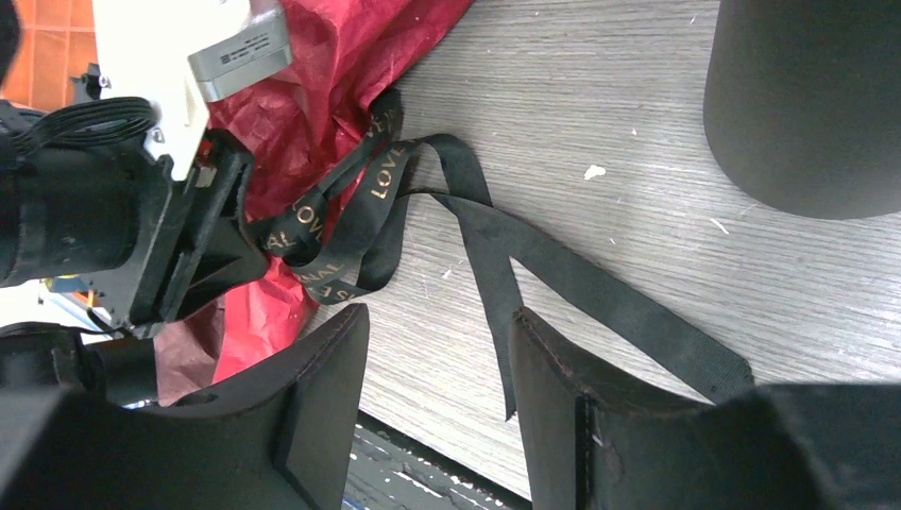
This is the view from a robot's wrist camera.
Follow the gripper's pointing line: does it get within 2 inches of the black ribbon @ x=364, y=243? no
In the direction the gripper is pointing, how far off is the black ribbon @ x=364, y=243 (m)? 0.106
